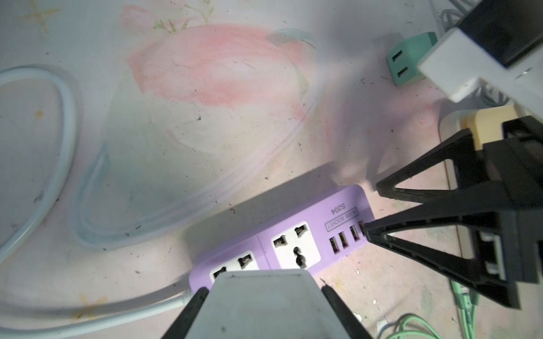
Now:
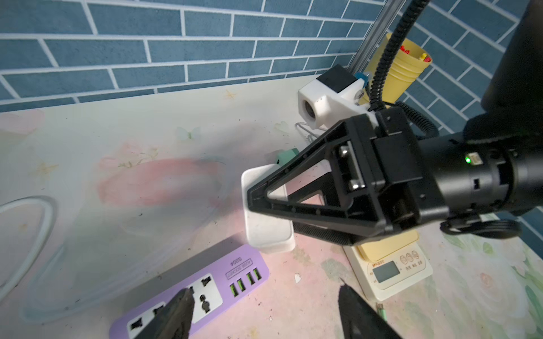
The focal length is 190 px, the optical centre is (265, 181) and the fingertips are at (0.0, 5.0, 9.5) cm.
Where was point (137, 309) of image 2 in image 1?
[217, 251]
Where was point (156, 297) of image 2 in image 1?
[242, 242]
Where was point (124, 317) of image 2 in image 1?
[203, 257]
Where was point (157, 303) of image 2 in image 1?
[243, 252]
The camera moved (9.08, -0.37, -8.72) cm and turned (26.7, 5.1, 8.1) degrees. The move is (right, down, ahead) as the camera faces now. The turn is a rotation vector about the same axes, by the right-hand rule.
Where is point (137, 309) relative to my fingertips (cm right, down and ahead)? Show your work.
In image 1: (217, 251)
Lens distortion: small
Corrected for the turn = (217, 251) rotated by (-26.7, -5.1, -8.1) degrees = (198, 401)
Parallax in y = 401 − 309 = 92 px
Pixels from centre = 401 − 181 = 220 px
Depth = (focal length × move down − pixels from centre × move ahead) / parallax = (190 × (-0.37) − 220 × (-8.72)) / 92 = (-70.3 − (-1918.4)) / 92 = 1848.1 / 92 = 20.1 cm
Right of the camera ≈ -13.6 cm
Down from the camera ≈ 12.6 cm
From the fingertips = (right, down, depth) − fingertips = (-13.6, 12.6, 20.1) − (0.0, 5.0, 9.5) = (-13.6, 7.6, 10.6) cm
Would the fingertips close on that exact spot? no
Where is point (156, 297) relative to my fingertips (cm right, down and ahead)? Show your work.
In image 1: (242, 242)
Lens distortion: small
Corrected for the turn = (242, 242) rotated by (-26.7, -5.1, -8.1) degrees = (233, 375)
Parallax in y = 375 − 297 = 78 px
Pixels from centre = 375 − 181 = 194 px
Depth = (focal length × move down − pixels from centre × move ahead) / parallax = (190 × (-0.37) − 194 × (-8.72)) / 78 = (-70.3 − (-1691.68)) / 78 = 1621.38 / 78 = 20.8 cm
Right of the camera ≈ -11.9 cm
Down from the camera ≈ 11.8 cm
From the fingertips = (right, down, depth) − fingertips = (-11.9, 11.8, 20.8) − (0.0, 5.0, 9.5) = (-11.9, 6.8, 11.3) cm
Would the fingertips close on that exact spot? no
